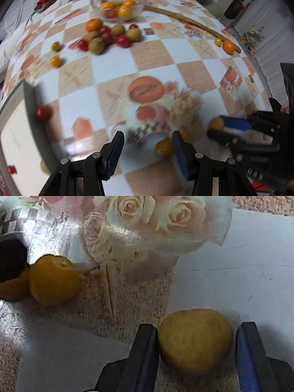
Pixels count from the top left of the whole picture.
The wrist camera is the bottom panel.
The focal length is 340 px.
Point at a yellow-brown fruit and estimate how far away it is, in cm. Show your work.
Location: (196, 339)
Edges: (196, 308), (196, 375)
Span in pixels = 375 - 308 = 67 px
Real span: about 2.3 cm
Distance = focal length * real span / span in pixels = 340 * 2.3 / 67 = 11.7 cm
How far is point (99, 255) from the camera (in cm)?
14.7
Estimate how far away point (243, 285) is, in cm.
13.2
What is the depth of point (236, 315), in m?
0.130
